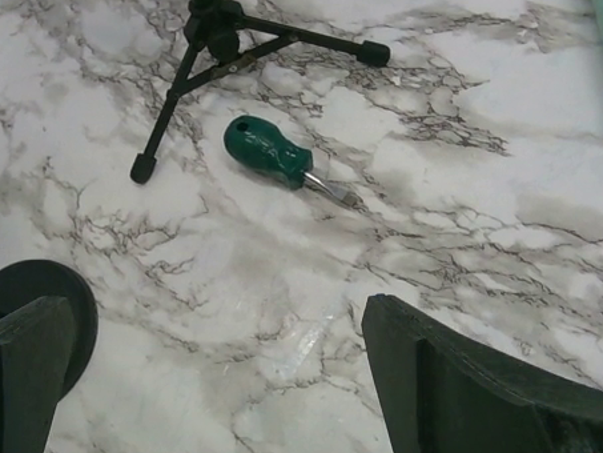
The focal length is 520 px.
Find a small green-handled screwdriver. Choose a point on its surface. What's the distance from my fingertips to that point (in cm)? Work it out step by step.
Where the fingertips would meet: pixel (216, 310), depth ≈ 14.9 cm
Small green-handled screwdriver: pixel (256, 144), depth ≈ 33.5 cm
Ahead = object depth − fingertip depth = 33.5 − 14.9 = 18.6 cm
Right of the fingertips ≈ 1.8 cm
Down from the fingertips ≈ -8.2 cm
Distance = √(ahead² + right² + down²) = √(18.6² + 1.8² + (-8.2)²) = 20.4 cm
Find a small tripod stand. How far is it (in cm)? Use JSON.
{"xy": [217, 17], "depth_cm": 34.4}
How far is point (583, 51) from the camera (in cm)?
32.7
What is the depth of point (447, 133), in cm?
33.2
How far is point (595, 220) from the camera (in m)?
0.283
